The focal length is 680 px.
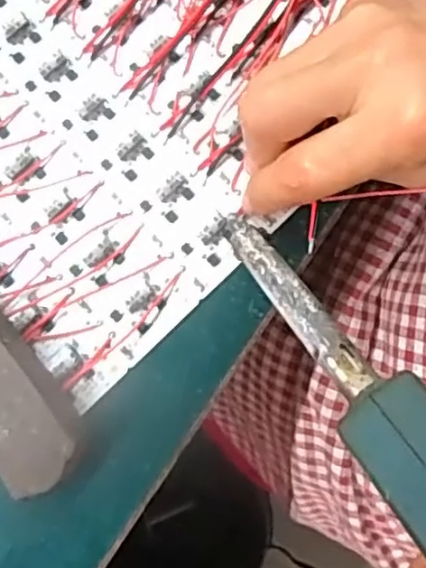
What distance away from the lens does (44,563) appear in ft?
0.892

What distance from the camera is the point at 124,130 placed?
0.291 metres

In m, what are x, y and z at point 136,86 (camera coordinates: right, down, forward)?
(-0.034, -0.089, 0.292)

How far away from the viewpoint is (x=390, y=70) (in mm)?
209

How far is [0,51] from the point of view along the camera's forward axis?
0.293 meters

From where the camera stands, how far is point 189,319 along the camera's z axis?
0.283m

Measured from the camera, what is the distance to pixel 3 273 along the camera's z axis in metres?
0.282

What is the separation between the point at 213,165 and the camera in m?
0.288

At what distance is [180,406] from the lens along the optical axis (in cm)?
28.2

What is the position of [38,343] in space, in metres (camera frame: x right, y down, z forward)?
(-0.071, 0.023, 0.278)

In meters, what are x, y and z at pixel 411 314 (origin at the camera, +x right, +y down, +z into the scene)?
(0.097, 0.013, 0.341)

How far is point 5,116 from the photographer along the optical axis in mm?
288
